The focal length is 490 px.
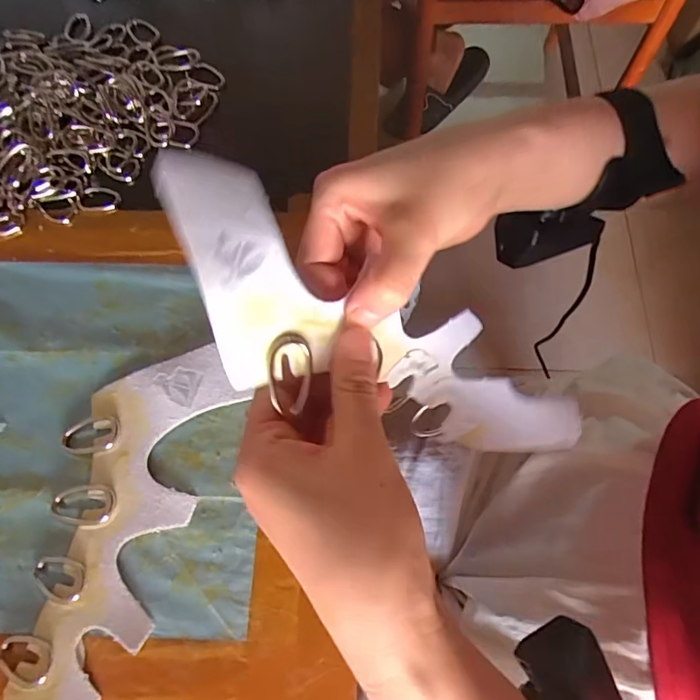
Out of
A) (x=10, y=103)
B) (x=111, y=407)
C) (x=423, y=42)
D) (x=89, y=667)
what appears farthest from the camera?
(x=423, y=42)

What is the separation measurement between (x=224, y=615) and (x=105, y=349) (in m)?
0.16

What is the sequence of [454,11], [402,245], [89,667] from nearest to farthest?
[402,245], [89,667], [454,11]

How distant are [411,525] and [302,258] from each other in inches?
4.91

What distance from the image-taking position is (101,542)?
24.4 centimetres

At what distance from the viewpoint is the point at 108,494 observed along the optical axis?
251 millimetres

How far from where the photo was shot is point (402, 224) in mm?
207

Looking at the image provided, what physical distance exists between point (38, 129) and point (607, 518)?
18.50 inches

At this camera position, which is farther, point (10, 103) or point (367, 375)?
point (10, 103)

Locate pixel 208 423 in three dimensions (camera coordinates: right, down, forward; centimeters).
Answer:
(-7.8, 4.1, 26.9)

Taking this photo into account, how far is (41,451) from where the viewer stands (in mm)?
265

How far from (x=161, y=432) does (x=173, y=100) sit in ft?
0.80

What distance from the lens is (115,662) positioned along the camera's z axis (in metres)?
0.23

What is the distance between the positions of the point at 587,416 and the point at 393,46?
903 millimetres

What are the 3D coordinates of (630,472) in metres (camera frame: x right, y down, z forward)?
(0.191, 0.084, 0.332)

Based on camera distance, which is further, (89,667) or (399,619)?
(89,667)

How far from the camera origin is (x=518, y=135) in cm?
21.8

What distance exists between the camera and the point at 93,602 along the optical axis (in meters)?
0.23

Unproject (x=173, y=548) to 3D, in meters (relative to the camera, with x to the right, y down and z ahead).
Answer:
(-0.089, 0.100, 0.245)

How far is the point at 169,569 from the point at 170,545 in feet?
0.04

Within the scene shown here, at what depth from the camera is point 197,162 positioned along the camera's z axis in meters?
0.19

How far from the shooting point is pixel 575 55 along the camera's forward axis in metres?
1.35

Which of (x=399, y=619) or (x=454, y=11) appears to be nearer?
(x=399, y=619)
